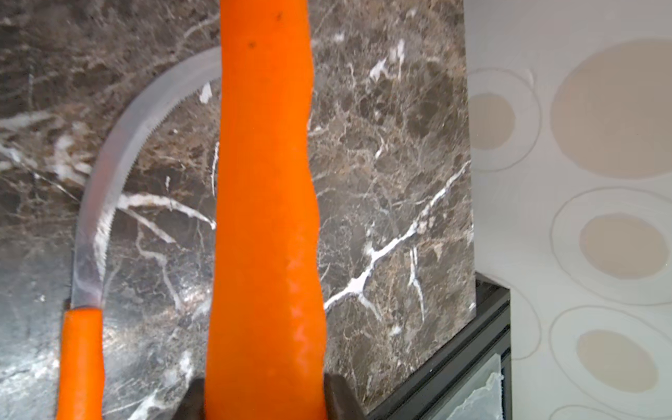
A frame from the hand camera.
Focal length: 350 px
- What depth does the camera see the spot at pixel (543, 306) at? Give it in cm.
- I'd estimate 43.6 cm.
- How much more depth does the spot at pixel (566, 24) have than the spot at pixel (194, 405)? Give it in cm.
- The gap is 26.9 cm.
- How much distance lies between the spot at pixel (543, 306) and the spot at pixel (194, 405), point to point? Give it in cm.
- The distance is about 44.2 cm.
